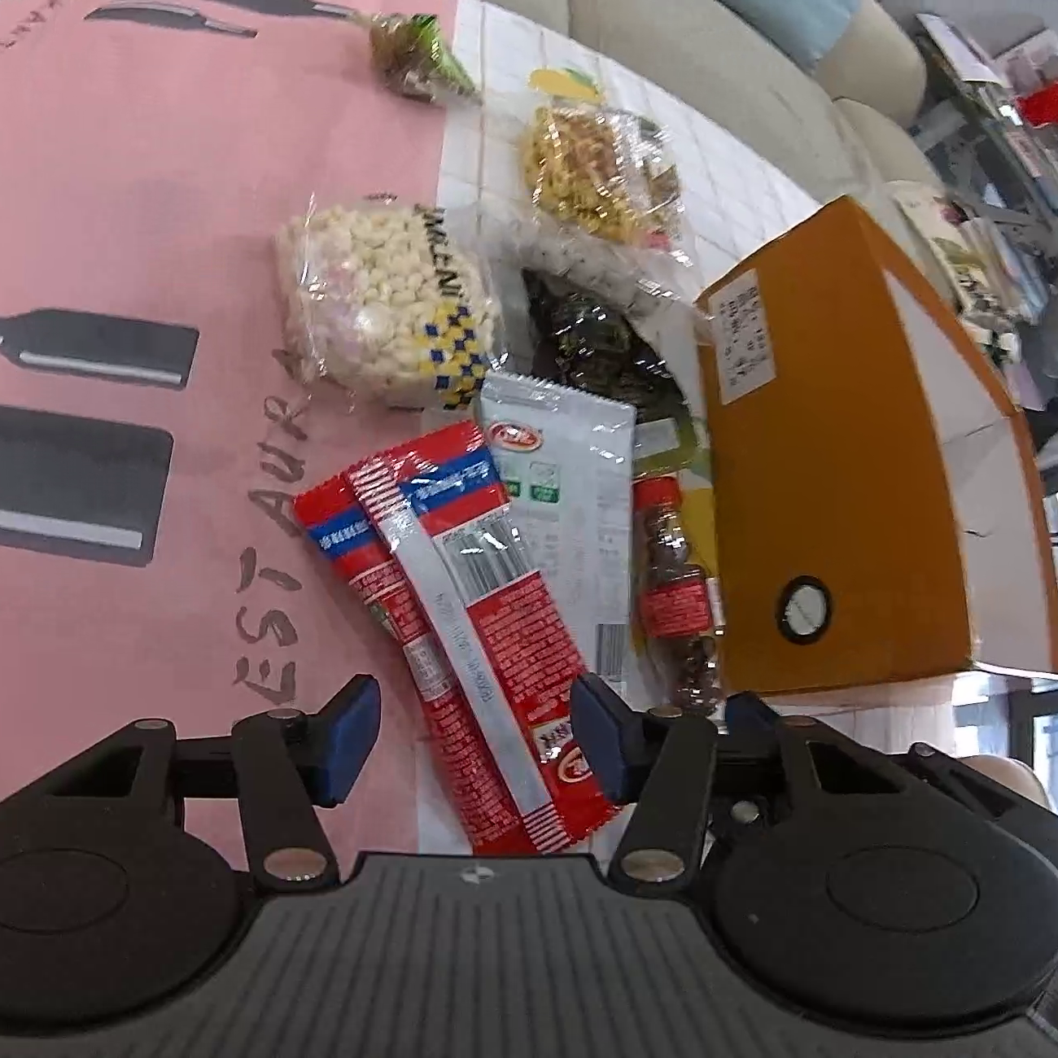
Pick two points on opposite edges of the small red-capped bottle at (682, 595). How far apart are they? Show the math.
Real span ≈ 2.8 cm
Edges: (638, 603), (711, 590)
Span in the image = √((711 − 638)² + (603 − 590)²) = 74 px
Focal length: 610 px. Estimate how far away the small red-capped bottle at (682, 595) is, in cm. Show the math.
Distance from the camera = focal length × real span ÷ span in the image = 610 × 2.8 ÷ 74 = 23.1 cm
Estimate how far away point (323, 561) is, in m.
0.180
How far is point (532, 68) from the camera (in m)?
0.318
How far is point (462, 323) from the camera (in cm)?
20.1
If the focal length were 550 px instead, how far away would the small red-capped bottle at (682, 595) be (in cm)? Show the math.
Distance from the camera = focal length × real span ÷ span in the image = 550 × 2.8 ÷ 74 = 20.8 cm
